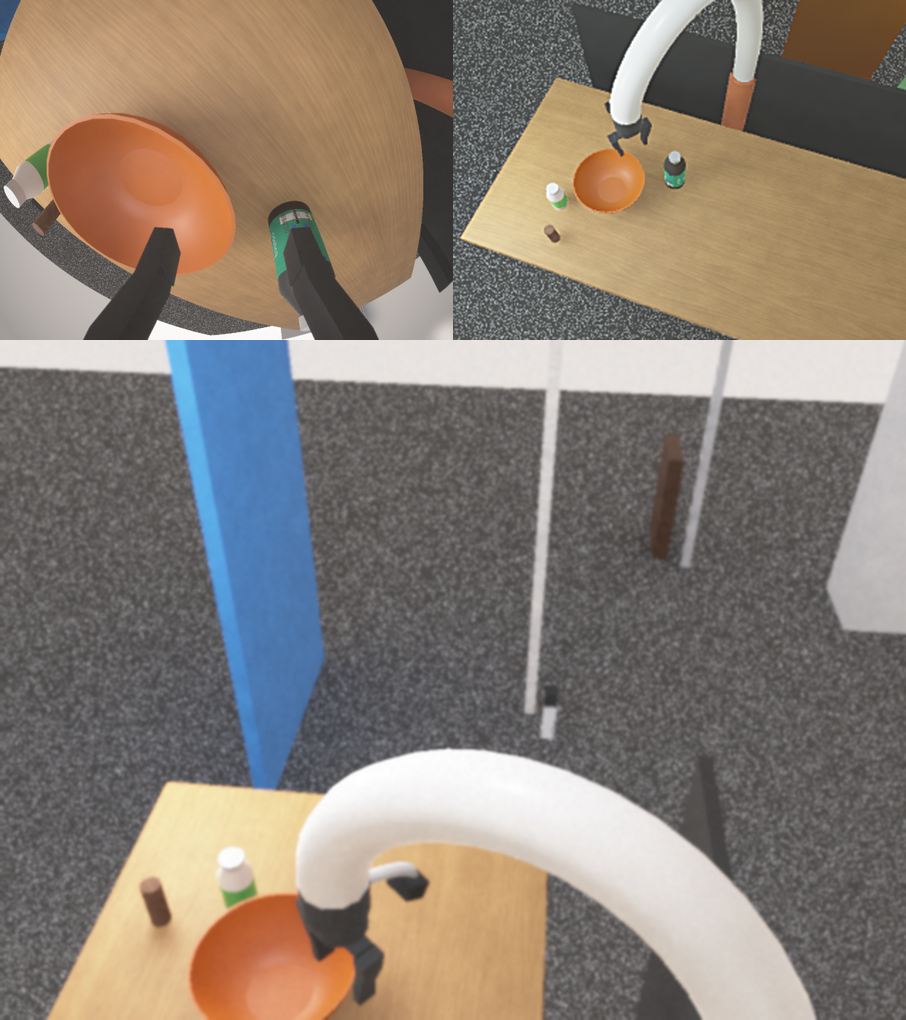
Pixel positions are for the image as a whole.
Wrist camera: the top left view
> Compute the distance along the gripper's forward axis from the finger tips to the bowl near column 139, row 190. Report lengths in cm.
Looks like 10.9 centimeters.
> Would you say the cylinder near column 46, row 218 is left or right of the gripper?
Confirmed: left.
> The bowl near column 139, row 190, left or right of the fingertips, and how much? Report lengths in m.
0.112 meters to the left, approximately.
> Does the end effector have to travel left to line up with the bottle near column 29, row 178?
Yes
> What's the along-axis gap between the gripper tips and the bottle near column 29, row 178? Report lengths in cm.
Close to 4.0 centimeters.
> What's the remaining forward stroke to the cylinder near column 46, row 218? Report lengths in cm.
6.3 centimeters forward.
